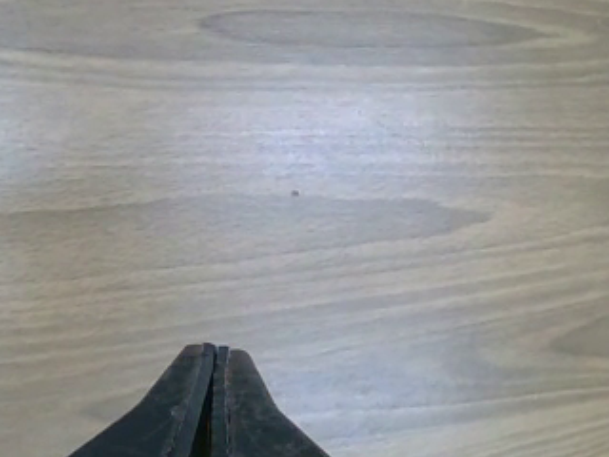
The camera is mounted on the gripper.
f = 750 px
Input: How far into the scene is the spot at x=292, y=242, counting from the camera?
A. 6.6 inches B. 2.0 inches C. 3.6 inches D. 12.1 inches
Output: D. 12.1 inches
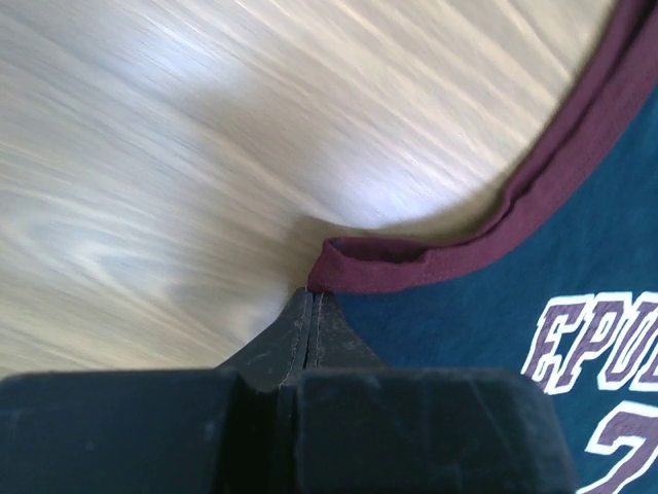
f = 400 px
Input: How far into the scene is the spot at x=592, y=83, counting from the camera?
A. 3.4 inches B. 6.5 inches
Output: B. 6.5 inches
